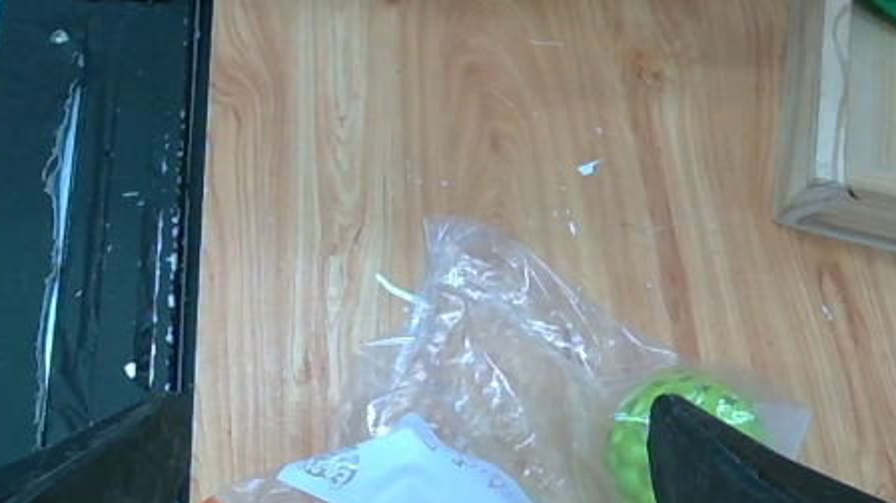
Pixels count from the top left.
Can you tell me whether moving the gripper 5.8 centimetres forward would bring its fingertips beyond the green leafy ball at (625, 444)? No
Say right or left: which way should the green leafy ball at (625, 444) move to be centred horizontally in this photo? Left
